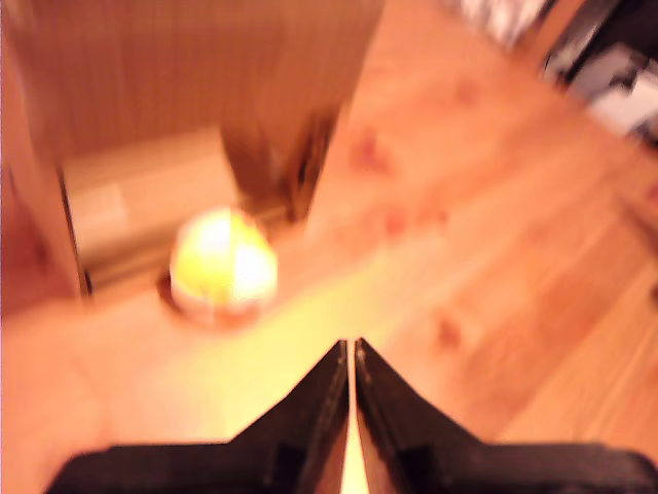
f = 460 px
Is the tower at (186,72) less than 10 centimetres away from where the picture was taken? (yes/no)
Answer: No.
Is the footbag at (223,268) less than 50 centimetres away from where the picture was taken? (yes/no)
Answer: Yes.
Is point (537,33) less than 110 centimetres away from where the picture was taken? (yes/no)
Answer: Yes.
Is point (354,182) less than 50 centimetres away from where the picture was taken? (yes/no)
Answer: Yes.
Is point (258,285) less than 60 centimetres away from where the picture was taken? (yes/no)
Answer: Yes.
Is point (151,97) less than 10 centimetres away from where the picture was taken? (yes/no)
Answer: No.
